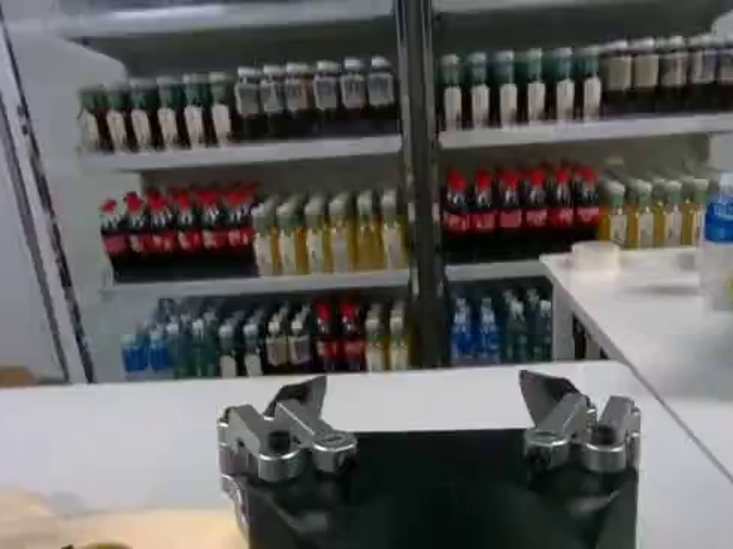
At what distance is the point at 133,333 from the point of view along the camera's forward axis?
5.050 feet

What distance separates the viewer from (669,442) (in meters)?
0.437

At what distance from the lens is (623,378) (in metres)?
0.560

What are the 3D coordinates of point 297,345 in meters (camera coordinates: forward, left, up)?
(1.443, 0.193, -0.204)

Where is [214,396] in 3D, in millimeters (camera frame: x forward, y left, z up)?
(617, 183, -148)

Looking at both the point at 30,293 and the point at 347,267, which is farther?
the point at 30,293

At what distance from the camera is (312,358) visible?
1.477 meters

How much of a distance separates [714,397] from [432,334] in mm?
861

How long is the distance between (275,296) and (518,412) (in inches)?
48.88

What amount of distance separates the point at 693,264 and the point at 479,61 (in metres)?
0.734

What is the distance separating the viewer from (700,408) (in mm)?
483

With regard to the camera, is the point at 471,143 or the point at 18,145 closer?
the point at 471,143

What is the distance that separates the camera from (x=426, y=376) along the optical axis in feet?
1.992

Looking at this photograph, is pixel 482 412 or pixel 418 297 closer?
pixel 482 412

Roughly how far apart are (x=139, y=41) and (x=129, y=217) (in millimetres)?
499

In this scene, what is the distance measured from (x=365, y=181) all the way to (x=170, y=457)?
4.113 ft

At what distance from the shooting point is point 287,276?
141.8 cm

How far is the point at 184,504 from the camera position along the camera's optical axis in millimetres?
432

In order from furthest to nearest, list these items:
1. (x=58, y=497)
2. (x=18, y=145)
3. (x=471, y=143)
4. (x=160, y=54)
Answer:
(x=18, y=145), (x=160, y=54), (x=471, y=143), (x=58, y=497)

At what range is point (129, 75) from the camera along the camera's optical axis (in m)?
1.714

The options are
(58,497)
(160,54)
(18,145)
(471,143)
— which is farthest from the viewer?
(18,145)

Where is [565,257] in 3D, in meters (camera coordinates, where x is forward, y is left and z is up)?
(1.119, -0.466, 0.040)

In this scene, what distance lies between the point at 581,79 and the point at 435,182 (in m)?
0.490
